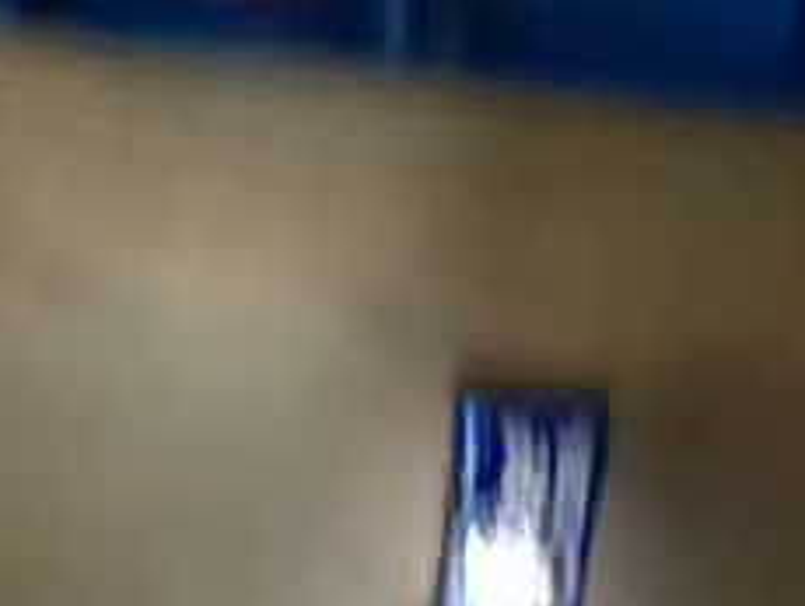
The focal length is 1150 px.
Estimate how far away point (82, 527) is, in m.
0.302
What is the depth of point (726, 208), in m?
0.291
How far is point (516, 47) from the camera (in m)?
0.274
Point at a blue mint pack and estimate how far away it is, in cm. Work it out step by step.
Pixel: (530, 429)
Edge pixels: (446, 545), (585, 562)
Size in pixels = sqrt((585 - 446)^2 + (562 - 545)^2) = 140 px
Physical size ≈ 3.3 cm
Depth = focal length * physical size / size in pixels = 1150 * 3.3 / 140 = 27.1 cm
